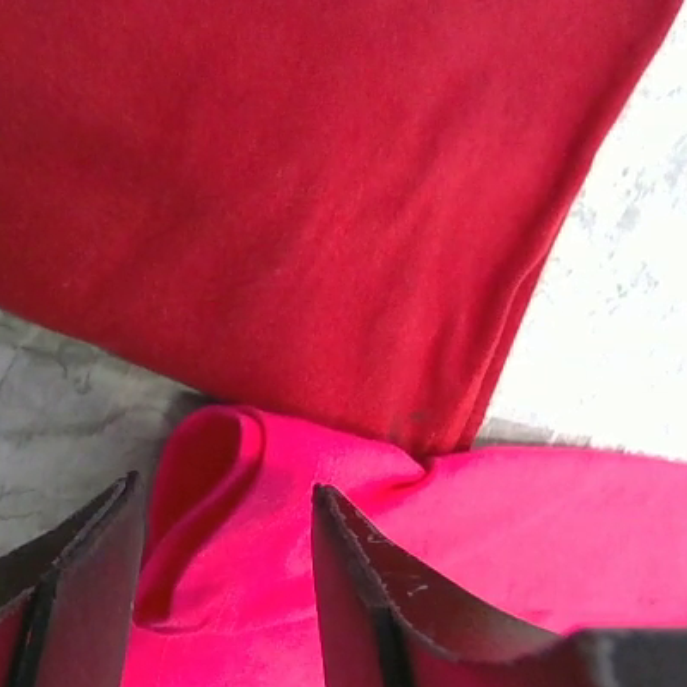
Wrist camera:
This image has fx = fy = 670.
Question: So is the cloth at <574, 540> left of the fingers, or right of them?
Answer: Right.

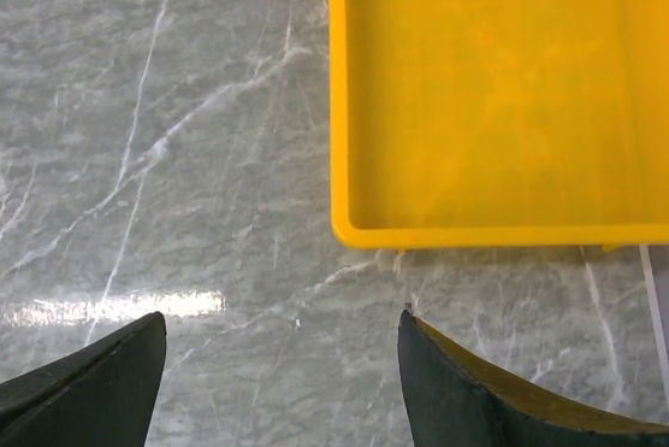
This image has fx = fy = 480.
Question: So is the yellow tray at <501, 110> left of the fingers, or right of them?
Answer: Right.

